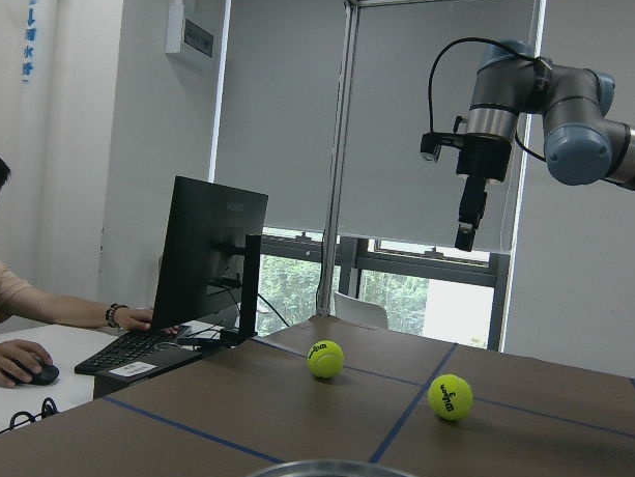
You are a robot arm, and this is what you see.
Operator: Would the surface at (231,335) be farther from the viewpoint than the surface at (71,3)?
Options: No | Yes
Robot: No
Operator: In this picture, how far from the camera is the surface at (116,137)?
Options: 3.00 m | 2.10 m
Robot: 2.10 m
Operator: What is the distance between the surface at (528,232) and the surface at (116,137), measured point to point?
Options: 3.24 m | 1.91 m
Robot: 1.91 m
Operator: Range to the surface at (515,190)?
Options: 0.27 m | 1.12 m | 2.28 m | 0.55 m
Robot: 2.28 m
Operator: Report the depth value at the surface at (528,232).
Options: 1.10 m | 0.54 m | 2.22 m | 0.27 m
Robot: 2.22 m
Operator: Given 1.4 m, is the surface at (71,248) nearer the camera than that?
Options: Yes | No
Robot: No
Operator: Estimate, in the real 3D scene, the distance from the surface at (71,3) to the surface at (532,347).
Options: 8.39 m | 1.43 m | 2.57 m | 4.65 m
Robot: 2.57 m
